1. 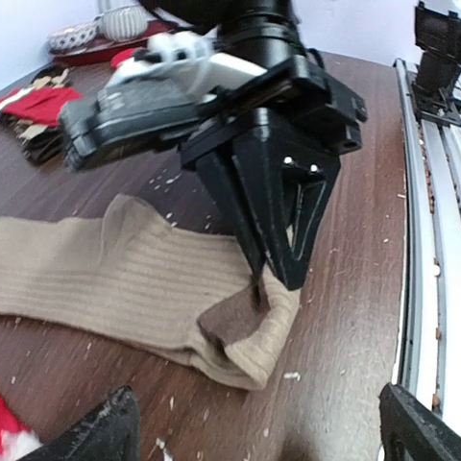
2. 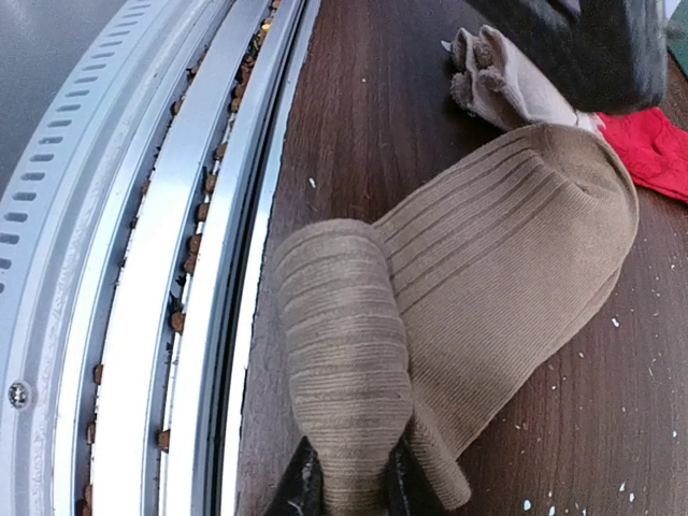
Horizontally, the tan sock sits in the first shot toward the left.
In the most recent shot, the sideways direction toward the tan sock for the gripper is right.
